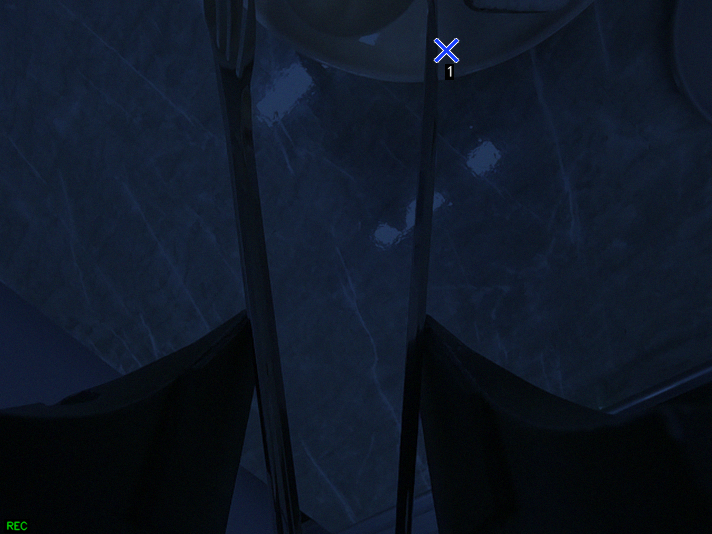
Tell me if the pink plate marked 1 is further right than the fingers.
Yes.
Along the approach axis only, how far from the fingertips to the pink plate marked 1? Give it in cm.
12.0 cm.
